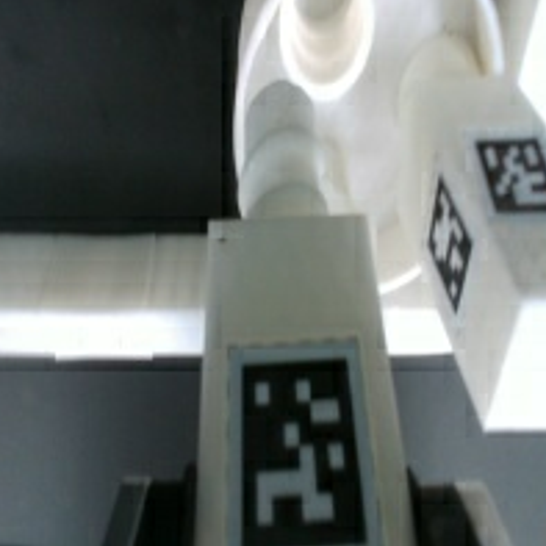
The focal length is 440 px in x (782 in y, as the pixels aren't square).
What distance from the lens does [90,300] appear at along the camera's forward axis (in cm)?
21.3

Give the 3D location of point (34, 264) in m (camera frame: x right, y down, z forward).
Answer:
(-0.121, -0.002, 0.223)

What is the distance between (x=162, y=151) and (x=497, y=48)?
0.472 ft

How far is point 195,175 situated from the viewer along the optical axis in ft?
0.706

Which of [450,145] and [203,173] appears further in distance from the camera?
[203,173]

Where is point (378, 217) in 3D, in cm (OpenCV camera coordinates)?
(5.1, -1.5, 21.2)

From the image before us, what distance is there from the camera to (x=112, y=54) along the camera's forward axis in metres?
0.188

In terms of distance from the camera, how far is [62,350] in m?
0.223

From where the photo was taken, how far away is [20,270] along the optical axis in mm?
221

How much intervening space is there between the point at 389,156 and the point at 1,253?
196 mm

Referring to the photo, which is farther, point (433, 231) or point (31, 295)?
point (31, 295)

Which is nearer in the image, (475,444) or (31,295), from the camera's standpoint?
(31,295)

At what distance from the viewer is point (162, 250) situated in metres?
0.227

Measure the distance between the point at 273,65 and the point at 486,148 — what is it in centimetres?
8.2

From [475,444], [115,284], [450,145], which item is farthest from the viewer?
[475,444]

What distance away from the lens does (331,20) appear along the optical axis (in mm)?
173

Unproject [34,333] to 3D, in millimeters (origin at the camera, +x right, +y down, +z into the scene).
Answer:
(-118, 17, 218)

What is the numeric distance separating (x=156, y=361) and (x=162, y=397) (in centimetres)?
2.2

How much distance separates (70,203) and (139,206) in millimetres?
35

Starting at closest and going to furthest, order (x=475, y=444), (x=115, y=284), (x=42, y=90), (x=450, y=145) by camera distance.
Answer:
(x=450, y=145), (x=42, y=90), (x=115, y=284), (x=475, y=444)

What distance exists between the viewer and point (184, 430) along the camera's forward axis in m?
0.310

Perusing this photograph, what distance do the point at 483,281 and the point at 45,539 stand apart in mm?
381

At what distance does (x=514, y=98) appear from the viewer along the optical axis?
156 mm
